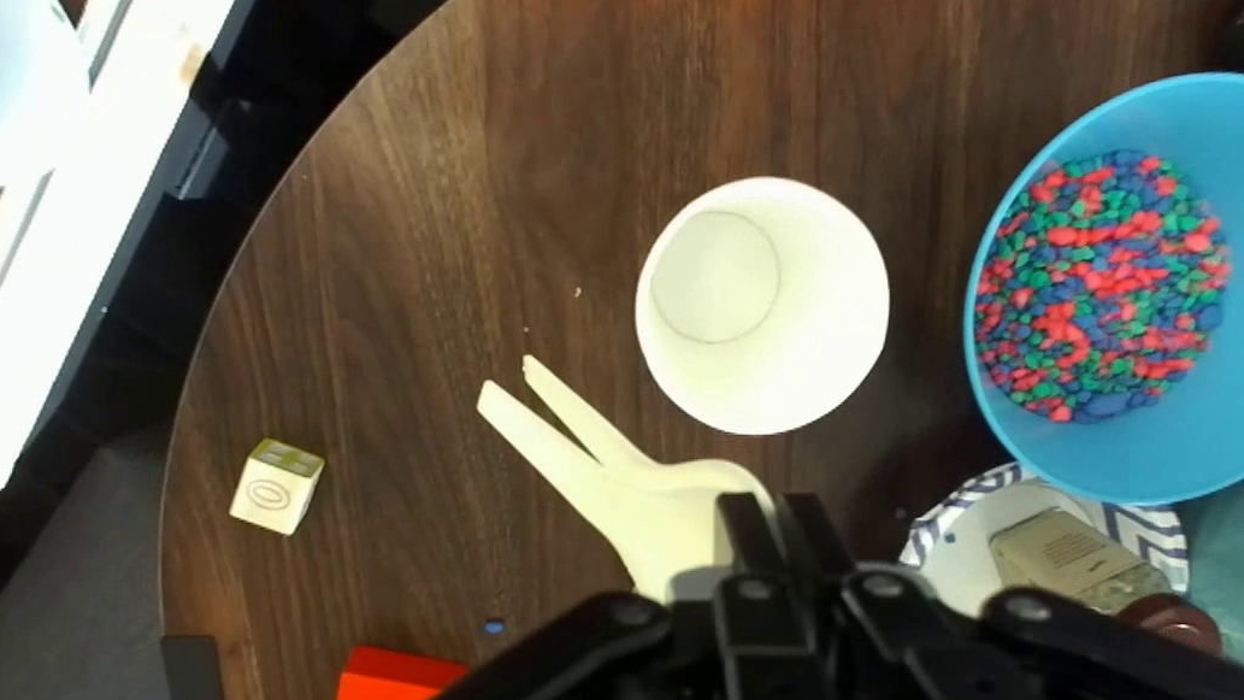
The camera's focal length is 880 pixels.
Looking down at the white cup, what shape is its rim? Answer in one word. Round
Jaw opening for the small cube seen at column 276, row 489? 33 millimeters
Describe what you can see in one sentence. My black gripper is over a dark wooden table that holds cream-coloured utensils, a white cup, a small pale cube, part of a red object, a patterned paper bowl with items in it, and a blue bowl full of red, green and blue bits.
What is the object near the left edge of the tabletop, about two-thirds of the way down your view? It is a small cream-coloured cube with an oval marking on one side and a yellow-green top.
